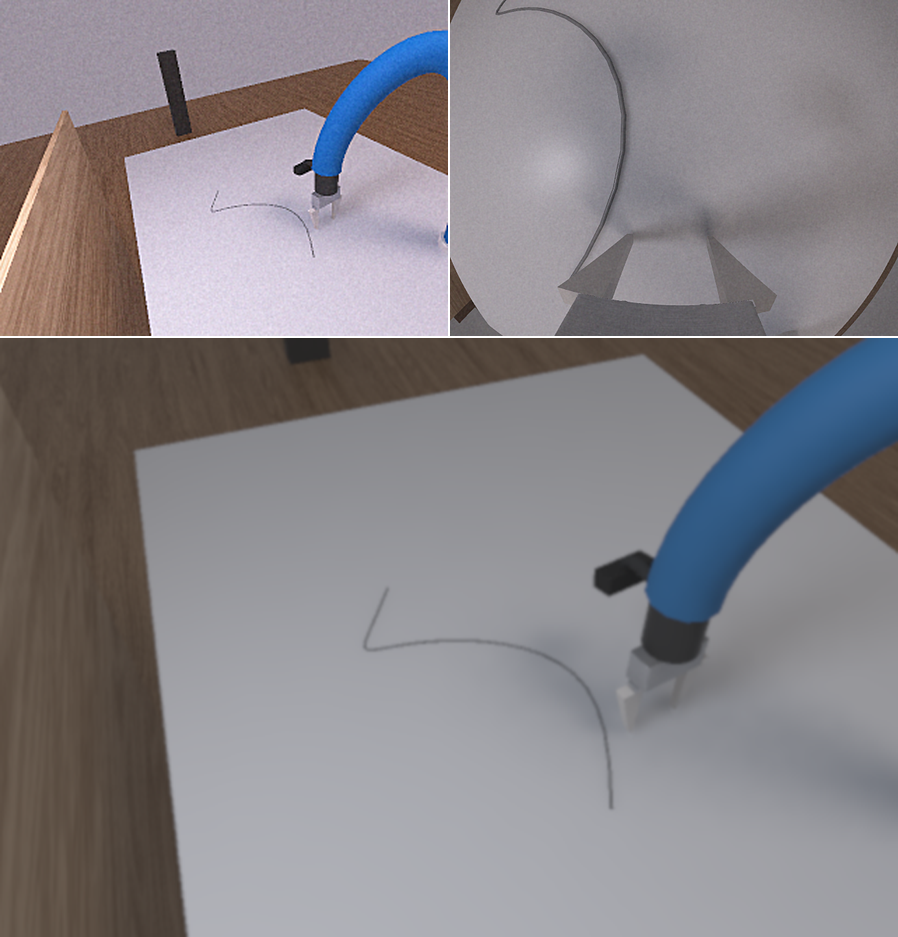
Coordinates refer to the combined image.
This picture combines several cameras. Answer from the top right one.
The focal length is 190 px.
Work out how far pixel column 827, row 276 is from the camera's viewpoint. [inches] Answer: 6.4 in
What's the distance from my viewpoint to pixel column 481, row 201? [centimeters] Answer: 14.8 cm
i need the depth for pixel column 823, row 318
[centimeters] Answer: 18.5 cm
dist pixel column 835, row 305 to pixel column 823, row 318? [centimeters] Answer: 3.5 cm
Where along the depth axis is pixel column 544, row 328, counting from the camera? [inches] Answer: 7.5 in
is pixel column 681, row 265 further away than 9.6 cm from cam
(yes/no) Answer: yes
